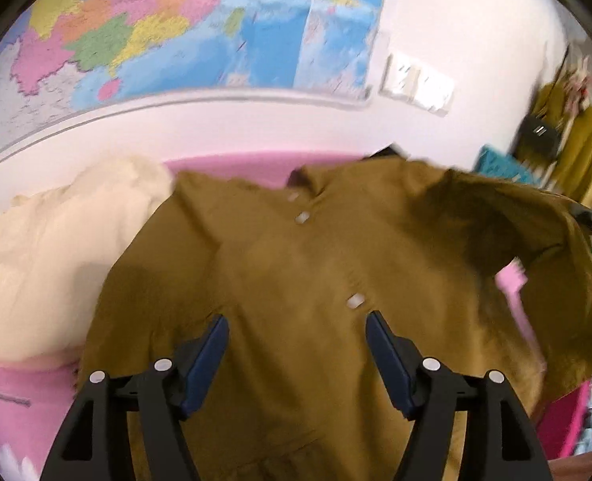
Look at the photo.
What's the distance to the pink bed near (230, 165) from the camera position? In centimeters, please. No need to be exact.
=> 36 centimeters
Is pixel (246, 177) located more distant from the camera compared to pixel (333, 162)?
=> No
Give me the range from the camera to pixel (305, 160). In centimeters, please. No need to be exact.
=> 41 centimeters
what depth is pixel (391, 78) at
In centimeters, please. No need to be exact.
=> 37 centimeters
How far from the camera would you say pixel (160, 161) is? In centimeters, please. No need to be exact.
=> 31 centimeters
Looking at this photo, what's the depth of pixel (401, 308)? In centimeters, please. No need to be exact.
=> 20 centimeters
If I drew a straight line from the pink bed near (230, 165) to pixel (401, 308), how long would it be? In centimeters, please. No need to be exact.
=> 31 centimeters
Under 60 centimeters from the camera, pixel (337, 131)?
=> Yes
